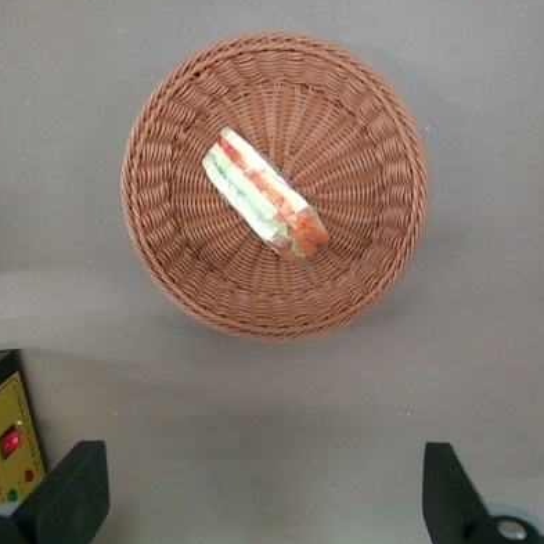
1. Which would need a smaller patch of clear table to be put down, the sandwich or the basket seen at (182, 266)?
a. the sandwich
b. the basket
a
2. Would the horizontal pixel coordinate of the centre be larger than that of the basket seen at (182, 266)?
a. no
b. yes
b
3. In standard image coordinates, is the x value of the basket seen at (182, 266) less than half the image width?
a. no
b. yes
b
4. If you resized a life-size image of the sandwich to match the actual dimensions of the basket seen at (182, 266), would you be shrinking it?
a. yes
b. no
b
